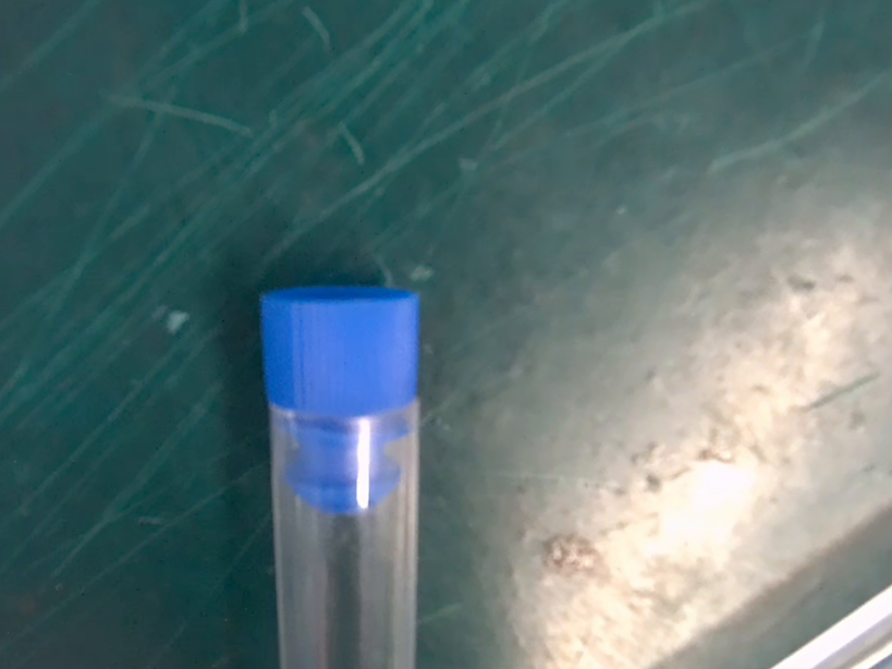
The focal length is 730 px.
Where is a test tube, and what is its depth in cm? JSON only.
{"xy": [338, 335], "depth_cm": 7.1}
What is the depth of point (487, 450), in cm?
8.2
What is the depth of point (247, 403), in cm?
8.1
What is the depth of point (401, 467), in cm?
7.8
